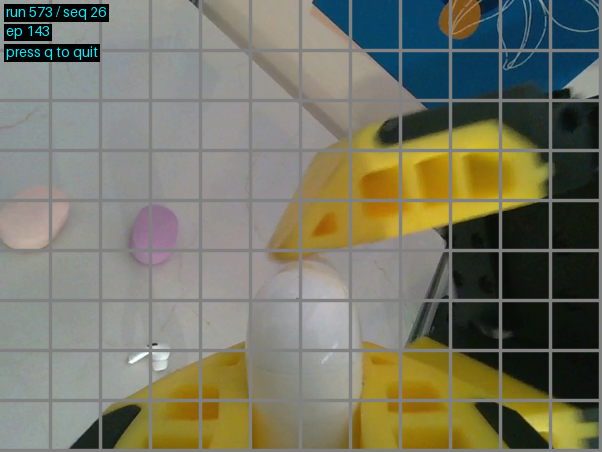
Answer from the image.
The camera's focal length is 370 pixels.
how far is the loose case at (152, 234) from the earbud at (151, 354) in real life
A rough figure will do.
~11 centimetres
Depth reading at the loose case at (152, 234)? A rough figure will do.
~35 centimetres
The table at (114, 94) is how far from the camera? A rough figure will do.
~46 centimetres
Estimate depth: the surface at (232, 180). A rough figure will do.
~48 centimetres
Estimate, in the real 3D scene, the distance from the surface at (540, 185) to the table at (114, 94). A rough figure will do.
~50 centimetres
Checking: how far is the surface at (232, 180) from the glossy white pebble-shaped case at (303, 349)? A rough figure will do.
~44 centimetres
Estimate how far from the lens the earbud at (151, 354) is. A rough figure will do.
~30 centimetres
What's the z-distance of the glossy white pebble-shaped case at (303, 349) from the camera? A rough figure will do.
~6 centimetres
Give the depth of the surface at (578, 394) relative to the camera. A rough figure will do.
~9 centimetres
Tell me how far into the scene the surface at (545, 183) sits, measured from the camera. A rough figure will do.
~8 centimetres
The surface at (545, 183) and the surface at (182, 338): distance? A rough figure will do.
~32 centimetres
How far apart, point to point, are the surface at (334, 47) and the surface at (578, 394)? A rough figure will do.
~71 centimetres
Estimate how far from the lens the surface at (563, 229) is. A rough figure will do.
~10 centimetres
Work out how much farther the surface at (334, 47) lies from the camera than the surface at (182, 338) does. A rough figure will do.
~36 centimetres
